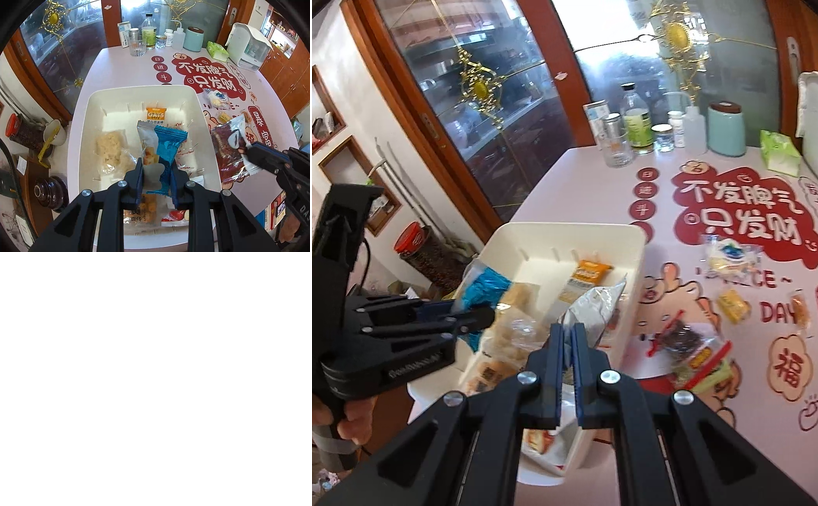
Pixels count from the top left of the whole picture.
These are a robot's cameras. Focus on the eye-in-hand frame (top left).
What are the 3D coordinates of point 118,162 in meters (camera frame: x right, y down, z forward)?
(-0.072, 0.061, 0.227)

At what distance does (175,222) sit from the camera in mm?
163

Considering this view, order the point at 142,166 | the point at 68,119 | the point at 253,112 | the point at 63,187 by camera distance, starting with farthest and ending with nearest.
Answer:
the point at 68,119 → the point at 63,187 → the point at 253,112 → the point at 142,166

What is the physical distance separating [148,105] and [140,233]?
293 millimetres

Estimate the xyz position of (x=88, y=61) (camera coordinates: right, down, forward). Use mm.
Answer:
(-429, -460, 590)

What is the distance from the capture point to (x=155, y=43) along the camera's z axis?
0.475 metres

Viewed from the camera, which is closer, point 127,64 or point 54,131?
point 127,64

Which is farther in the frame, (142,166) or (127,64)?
(127,64)

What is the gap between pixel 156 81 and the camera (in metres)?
0.377

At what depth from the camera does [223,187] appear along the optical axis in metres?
0.238

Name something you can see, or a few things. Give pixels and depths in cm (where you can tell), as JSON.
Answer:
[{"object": "blue snack packet", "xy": [168, 147], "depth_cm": 10.3}, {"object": "small yellow sweet", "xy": [223, 117], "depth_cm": 30.8}, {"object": "white-and-blue snack", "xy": [216, 97], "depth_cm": 31.1}, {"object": "orange oat bar", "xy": [155, 115], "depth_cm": 29.0}, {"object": "dark red packet", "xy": [227, 153]}, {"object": "teal jar", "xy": [193, 39], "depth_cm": 44.1}]

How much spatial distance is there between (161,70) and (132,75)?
0.366 feet

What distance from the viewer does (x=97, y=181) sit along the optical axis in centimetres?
21.9

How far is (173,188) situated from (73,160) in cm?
28.1

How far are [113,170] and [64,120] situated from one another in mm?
1159

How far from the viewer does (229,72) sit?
45.7cm

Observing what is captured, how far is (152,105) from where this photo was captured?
299mm

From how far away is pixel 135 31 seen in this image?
400 mm
